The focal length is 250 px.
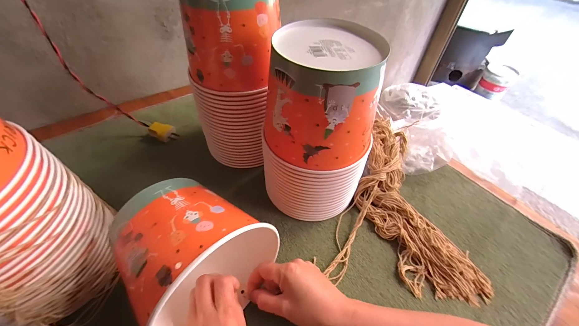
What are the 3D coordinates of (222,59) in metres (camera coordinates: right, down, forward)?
(-0.092, -0.141, 0.339)

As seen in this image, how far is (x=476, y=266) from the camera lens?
371mm

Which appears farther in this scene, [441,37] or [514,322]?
[441,37]

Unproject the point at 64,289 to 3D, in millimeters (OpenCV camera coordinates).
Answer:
(-264, 149, 292)

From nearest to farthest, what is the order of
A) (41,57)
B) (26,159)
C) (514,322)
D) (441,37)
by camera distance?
1. (26,159)
2. (514,322)
3. (41,57)
4. (441,37)

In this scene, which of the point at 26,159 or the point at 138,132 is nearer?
the point at 26,159

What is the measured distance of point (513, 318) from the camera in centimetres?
32.9

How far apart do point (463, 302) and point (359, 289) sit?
14.1 centimetres

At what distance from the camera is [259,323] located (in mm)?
320

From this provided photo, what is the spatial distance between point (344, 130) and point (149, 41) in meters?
0.568

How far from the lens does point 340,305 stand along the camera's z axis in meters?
0.284

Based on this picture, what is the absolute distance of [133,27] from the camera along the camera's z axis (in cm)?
55.9

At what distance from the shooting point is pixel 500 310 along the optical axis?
1.100ft

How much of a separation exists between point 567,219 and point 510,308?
4.681ft

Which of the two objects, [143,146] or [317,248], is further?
[143,146]

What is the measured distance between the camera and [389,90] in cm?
124.5

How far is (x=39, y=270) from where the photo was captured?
25.9 cm

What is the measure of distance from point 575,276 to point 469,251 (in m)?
0.148

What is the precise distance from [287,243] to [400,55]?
1229 millimetres

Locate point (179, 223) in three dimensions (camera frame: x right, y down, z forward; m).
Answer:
(-0.110, 0.061, 0.249)

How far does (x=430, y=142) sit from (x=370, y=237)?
0.800ft

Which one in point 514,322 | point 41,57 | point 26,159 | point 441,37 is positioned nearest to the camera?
point 26,159

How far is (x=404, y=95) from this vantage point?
113.8 centimetres
